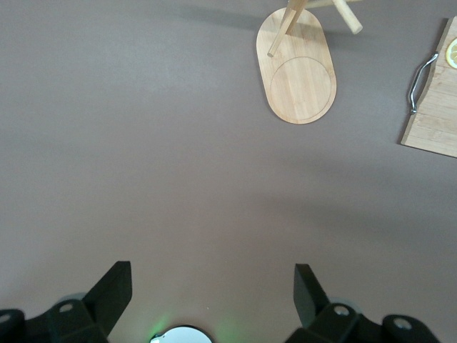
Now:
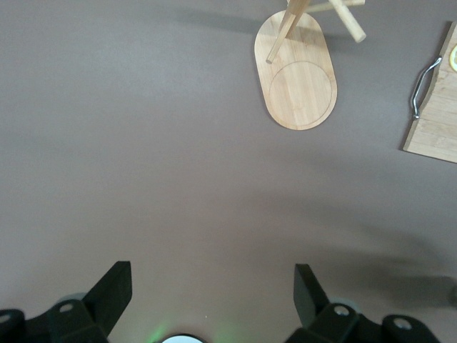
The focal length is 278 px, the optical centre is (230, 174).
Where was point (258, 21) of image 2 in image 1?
[260, 17]
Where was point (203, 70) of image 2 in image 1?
[206, 65]
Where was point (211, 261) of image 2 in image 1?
[213, 253]
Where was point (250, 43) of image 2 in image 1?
[253, 40]
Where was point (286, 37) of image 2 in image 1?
[287, 33]
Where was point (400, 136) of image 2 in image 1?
[398, 130]
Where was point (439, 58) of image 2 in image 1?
[436, 54]
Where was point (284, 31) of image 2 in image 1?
[285, 26]
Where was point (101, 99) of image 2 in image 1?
[106, 94]
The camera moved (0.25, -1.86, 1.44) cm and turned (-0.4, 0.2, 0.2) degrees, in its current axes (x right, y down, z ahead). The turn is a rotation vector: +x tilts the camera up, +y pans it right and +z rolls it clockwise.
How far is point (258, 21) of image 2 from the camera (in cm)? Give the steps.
In image 1: (260, 17)
Lens distortion: small
With the camera's turn undone = (260, 17) rotated by (0.4, -0.2, -0.2) degrees = (259, 14)
Disparity in y = 14 - 21 = -7 px, too small to triangulate
Depth by eye ≈ 51.4 cm
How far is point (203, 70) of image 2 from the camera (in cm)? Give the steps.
In image 1: (206, 65)
Lens distortion: small
With the camera's turn undone = (206, 65) rotated by (0.4, -0.2, -0.2) degrees = (205, 63)
Disparity in y = 63 - 70 = -7 px, too small to triangulate
Depth by eye ≈ 54.0 cm
